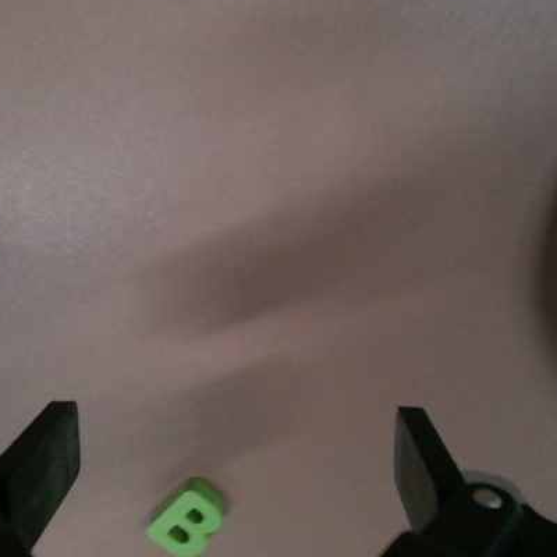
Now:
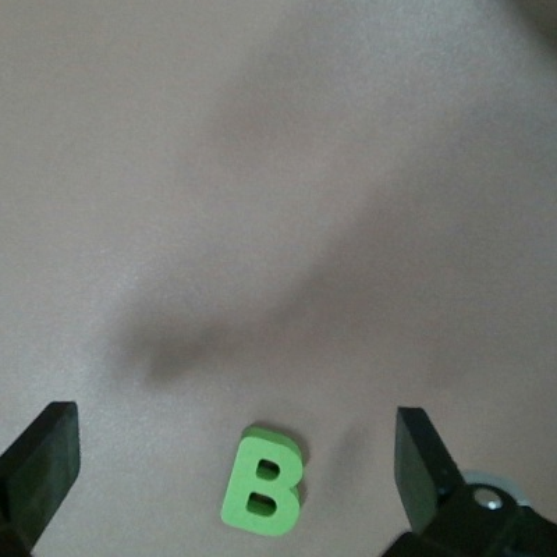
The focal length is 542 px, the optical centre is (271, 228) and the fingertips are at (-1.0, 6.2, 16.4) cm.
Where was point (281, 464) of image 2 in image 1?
[206, 516]
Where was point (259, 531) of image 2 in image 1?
[170, 549]
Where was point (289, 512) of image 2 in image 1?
[197, 546]
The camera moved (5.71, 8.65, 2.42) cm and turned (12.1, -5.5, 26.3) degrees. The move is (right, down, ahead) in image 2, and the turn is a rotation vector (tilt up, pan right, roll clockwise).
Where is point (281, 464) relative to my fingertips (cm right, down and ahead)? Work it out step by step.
In image 1: (206, 516)
Lens distortion: small
Corrected for the turn = (206, 516) rotated by (-12.1, 5.5, -26.3) degrees = (435, 669)
Parallax in y = 669 - 464 = 205 px
Pixels from centre = 669 - 228 = 441 px
Depth = (focal length × move down - pixels from centre × move ahead) / parallax = (542 × 8.65 - 441 × 2.42) / 205 = (4688.3 - 1067.22) / 205 = 3621.08 / 205 = 17.7 cm
Right of the camera = (x - centre x) × depth / focal length = (281 - 271) × 17.7 / 542 = 0.3 cm
Down from the camera = (y - centre y) × depth / focal length = (464 - 228) × 17.7 / 542 = 7.7 cm
Offset = (right, down, depth) - fingertips = (0.3, 7.7, 17.7) - (-1.0, 6.2, 16.4) = (1.3, 1.5, 1.3) cm
Between the fingers? maybe
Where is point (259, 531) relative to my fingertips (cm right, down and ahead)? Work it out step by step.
In image 1: (170, 549)
Lens distortion: small
Corrected for the turn = (170, 549) rotated by (-12.1, 5.5, -26.3) degrees = (416, 727)
Parallax in y = 727 - 531 = 196 px
Pixels from centre = 727 - 228 = 499 px
Depth = (focal length × move down - pixels from centre × move ahead) / parallax = (542 × 8.65 - 499 × 2.42) / 196 = (4688.3 - 1207.58) / 196 = 3480.72 / 196 = 17.8 cm
Right of the camera = (x - centre x) × depth / focal length = (259 - 271) × 17.8 / 542 = -0.4 cm
Down from the camera = (y - centre y) × depth / focal length = (531 - 228) × 17.8 / 542 = 10.0 cm
Offset = (right, down, depth) - fingertips = (-0.4, 10.0, 17.8) - (-1.0, 6.2, 16.4) = (0.6, 3.8, 1.4) cm
Between the fingers? no
